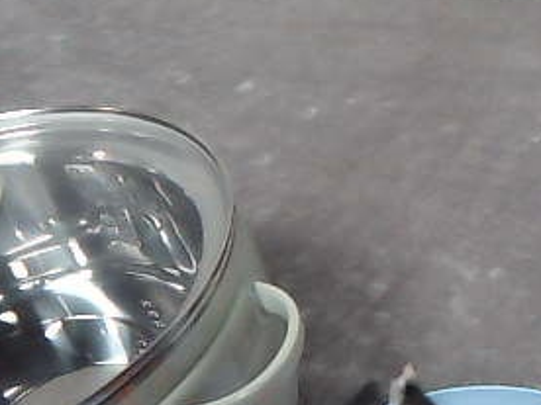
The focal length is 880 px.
| d(the lidded steamer located at column 0, row 333, the spot at column 367, row 114) | 31.4 cm |
| the spot at column 42, row 296 distance from the spot at column 428, row 141 | 28.5 cm |
| Euclidean distance the spot at column 277, row 376 to the spot at column 146, row 122 | 17.2 cm |
| larger camera distance the spot at column 389, row 98 or the lidded steamer located at column 0, row 333 | the spot at column 389, row 98 |
| real distance the spot at column 151, row 278 to the spot at column 389, row 98 | 28.7 cm |
| closest to lens, the spot at column 42, row 296 or the spot at column 367, row 114 | the spot at column 42, row 296 |
| the spot at column 428, row 141 distance to camera | 62.0 cm |
| nearer to lens (the spot at column 277, row 376 / the spot at column 151, row 278) | the spot at column 277, row 376 |
